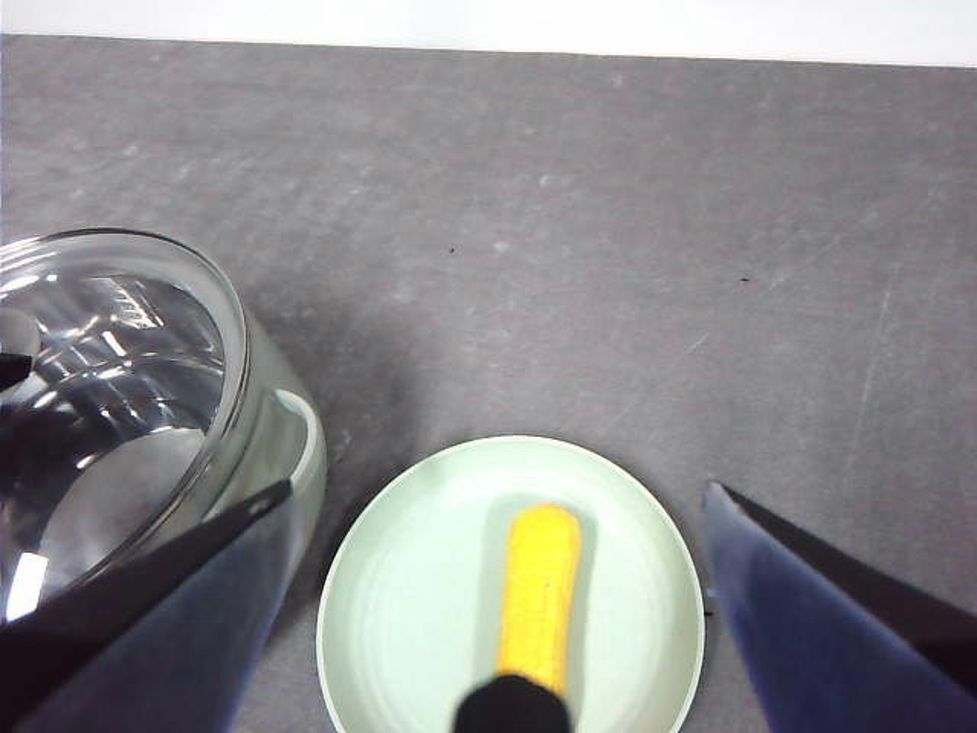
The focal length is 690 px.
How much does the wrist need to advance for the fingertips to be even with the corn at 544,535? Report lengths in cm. 19.1 cm from the fingertips.
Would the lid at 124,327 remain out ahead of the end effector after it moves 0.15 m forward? Yes
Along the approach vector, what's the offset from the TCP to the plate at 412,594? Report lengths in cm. Around 20.0 cm to go.
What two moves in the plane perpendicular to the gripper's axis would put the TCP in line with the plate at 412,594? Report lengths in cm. To center the plate at 412,594 on the tool axis, the gripper moves 4.9 cm to the left and 19.0 cm down.
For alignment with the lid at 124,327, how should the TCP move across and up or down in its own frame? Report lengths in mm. The alignment correction needed for the lid at 124,327 in gripper coordinates is 228 mm to the left and 59 mm down.
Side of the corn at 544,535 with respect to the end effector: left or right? Going by the photo, right.
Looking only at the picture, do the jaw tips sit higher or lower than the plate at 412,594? In the picture, the jaw tips appear higher than the plate at 412,594.
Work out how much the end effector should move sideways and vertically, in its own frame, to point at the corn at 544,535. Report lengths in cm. To line the gripper up with the corn at 544,535 in its own frame, it should move 2.4 cm to the right and 14.3 cm down.
